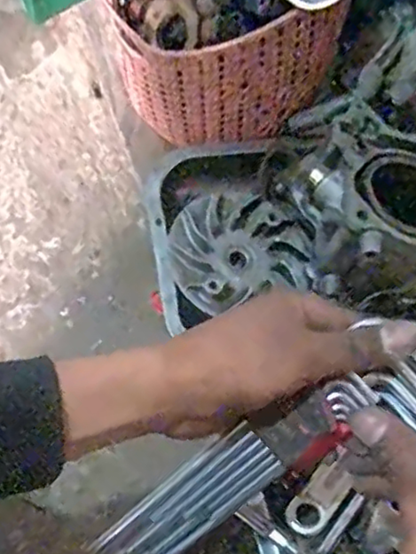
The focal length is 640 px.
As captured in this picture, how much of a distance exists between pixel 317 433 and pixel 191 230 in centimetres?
21.4

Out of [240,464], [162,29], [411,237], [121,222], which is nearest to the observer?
[240,464]

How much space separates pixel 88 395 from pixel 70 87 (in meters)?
0.551

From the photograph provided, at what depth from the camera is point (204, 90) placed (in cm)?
49.1

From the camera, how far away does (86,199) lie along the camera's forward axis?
27.20 inches

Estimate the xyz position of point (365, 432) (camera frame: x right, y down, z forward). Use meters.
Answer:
(0.076, 0.076, 0.311)

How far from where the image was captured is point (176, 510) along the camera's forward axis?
34.9 cm

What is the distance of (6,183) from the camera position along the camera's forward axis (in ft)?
2.247

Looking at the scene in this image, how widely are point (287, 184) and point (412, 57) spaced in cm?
13.6

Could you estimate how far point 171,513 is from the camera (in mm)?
349

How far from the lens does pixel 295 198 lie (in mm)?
528

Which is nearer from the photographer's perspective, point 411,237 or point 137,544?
point 137,544

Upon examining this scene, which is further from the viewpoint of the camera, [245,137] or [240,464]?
[245,137]

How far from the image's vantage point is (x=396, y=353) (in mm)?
306

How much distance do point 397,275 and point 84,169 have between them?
1.222 ft

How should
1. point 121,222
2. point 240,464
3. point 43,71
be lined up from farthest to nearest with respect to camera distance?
point 43,71 → point 121,222 → point 240,464

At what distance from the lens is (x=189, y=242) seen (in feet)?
1.594

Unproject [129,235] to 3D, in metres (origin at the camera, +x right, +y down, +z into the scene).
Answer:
(-0.083, -0.042, 0.672)

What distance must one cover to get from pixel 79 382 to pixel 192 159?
0.296 meters

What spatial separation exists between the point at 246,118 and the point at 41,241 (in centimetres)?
25.9

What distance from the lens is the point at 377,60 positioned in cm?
54.4

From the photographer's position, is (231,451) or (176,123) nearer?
(231,451)

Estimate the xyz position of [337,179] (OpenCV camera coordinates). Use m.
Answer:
(0.088, -0.065, 0.466)
